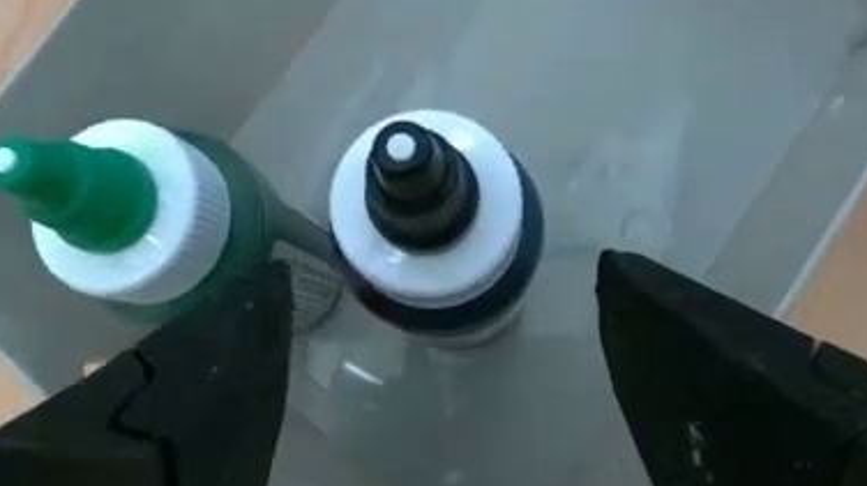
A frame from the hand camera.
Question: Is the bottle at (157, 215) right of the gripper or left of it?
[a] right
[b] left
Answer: b

